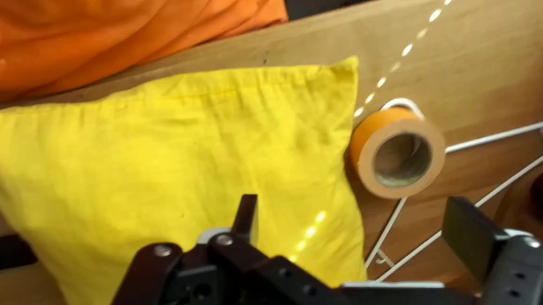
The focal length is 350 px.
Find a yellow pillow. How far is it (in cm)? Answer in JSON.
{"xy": [192, 155], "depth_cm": 41.1}
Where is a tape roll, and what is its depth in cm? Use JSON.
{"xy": [366, 133], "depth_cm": 44.9}
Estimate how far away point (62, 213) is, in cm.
36.9
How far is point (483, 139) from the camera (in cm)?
51.5
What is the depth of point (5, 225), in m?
0.487
